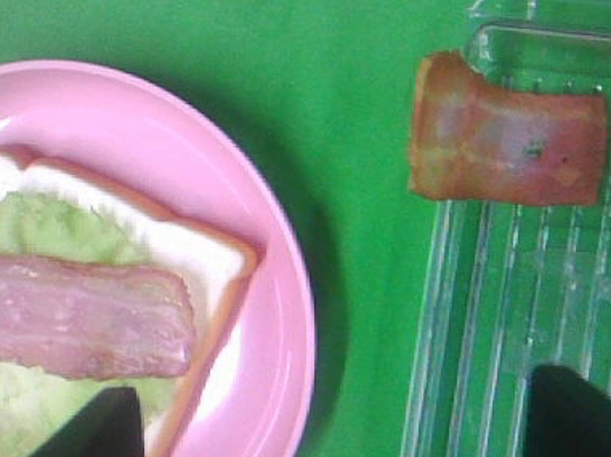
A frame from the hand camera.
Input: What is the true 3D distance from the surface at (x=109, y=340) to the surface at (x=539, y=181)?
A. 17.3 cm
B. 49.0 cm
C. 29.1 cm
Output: A
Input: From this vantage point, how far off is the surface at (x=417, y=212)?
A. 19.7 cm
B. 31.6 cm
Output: B
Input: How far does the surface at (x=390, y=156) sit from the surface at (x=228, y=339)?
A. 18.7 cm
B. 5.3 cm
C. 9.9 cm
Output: C
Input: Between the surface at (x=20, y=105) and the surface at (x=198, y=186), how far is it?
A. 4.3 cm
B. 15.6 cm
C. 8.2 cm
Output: C
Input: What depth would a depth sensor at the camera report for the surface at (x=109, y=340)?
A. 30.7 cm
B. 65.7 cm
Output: A
